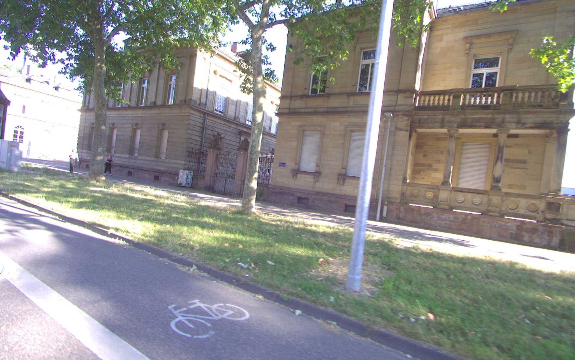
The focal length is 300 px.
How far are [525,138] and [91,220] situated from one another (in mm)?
15471

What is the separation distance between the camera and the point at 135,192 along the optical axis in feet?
42.9

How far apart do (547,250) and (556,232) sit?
939 mm

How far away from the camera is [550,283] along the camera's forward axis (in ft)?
17.9

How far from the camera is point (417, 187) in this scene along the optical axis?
12477 millimetres

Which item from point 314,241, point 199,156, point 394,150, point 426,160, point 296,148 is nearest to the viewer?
point 314,241

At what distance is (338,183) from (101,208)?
963cm

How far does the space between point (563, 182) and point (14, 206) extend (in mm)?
17182

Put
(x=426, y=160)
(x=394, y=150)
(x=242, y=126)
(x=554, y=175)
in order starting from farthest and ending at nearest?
(x=242, y=126) → (x=426, y=160) → (x=394, y=150) → (x=554, y=175)

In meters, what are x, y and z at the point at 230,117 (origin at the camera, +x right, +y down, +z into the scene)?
(-4.65, -5.40, 23.38)

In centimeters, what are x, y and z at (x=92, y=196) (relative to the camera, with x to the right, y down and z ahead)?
(-700, 29, 1054)

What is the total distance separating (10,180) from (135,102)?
1289 centimetres

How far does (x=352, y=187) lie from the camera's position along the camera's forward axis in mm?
13796

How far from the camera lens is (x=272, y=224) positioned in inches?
347

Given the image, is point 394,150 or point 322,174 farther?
point 322,174

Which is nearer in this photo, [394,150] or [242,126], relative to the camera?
[394,150]

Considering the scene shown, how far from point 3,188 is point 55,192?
176 centimetres

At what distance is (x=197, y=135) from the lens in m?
20.8

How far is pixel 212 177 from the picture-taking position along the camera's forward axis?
739 inches

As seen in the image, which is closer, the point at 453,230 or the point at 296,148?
the point at 453,230

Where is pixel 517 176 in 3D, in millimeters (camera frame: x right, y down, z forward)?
(9412, -460, 12164)

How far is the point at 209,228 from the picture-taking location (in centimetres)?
716

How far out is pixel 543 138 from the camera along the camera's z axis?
38.6 ft
